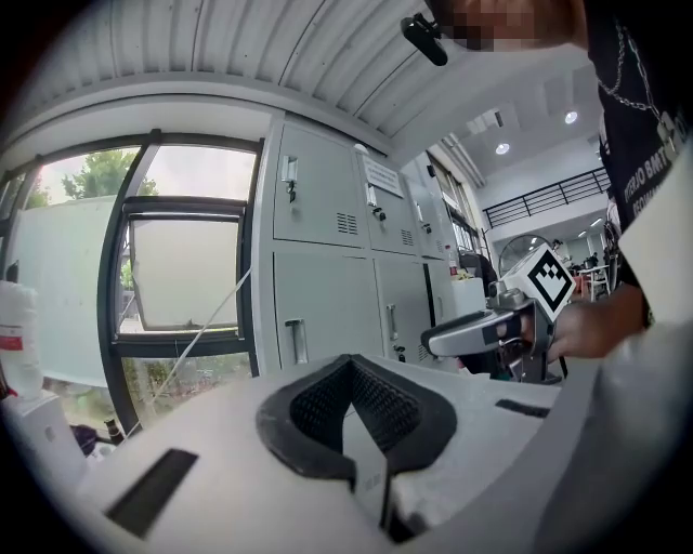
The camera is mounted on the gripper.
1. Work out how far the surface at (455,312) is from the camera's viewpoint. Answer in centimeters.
~77.7cm
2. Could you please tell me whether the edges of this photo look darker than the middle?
Yes, the corners fade to black, while the middle of the photo is well lit.
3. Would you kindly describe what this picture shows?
It is a wide-angle view of a room with grey metal cabinets beside dark-framed windows, a black gripper in the foreground, and a person on the right holding a grey device with a black-and-white square marker.
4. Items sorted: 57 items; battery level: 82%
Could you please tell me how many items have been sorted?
57 items have been sorted.
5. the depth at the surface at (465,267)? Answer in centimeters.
~201.4cm
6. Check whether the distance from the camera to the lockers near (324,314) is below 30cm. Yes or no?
no
